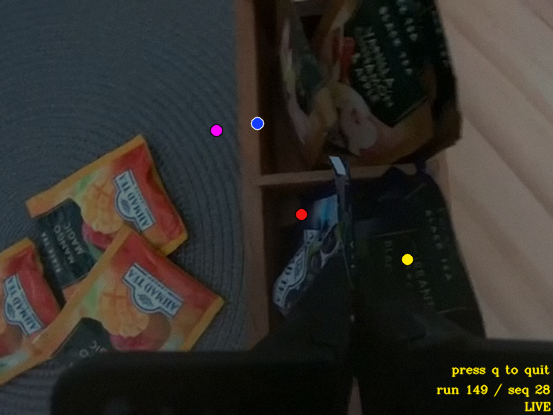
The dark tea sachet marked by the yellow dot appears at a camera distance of 0.110 m.
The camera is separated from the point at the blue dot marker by 0.144 m.
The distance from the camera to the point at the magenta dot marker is 0.198 m.
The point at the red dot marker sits 0.146 m from the camera.
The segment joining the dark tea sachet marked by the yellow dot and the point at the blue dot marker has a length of 0.075 m.
